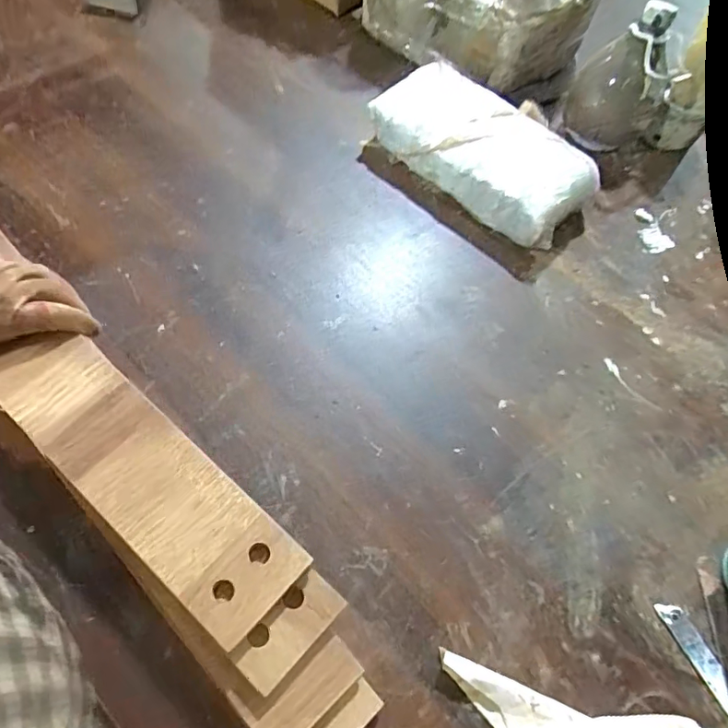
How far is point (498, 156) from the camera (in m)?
0.516
